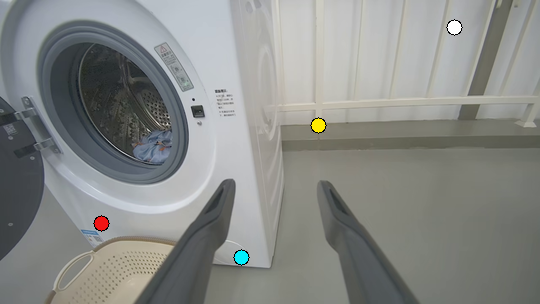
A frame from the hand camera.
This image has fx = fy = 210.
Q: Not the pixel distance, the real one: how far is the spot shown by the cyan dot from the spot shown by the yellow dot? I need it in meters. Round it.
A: 0.80 meters
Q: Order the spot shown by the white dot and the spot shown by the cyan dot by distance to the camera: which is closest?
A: the spot shown by the cyan dot
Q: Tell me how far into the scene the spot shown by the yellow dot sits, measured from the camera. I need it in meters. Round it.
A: 1.13 meters
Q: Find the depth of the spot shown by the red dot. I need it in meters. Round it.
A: 0.55 meters
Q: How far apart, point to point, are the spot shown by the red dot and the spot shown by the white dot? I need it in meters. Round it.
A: 1.57 meters
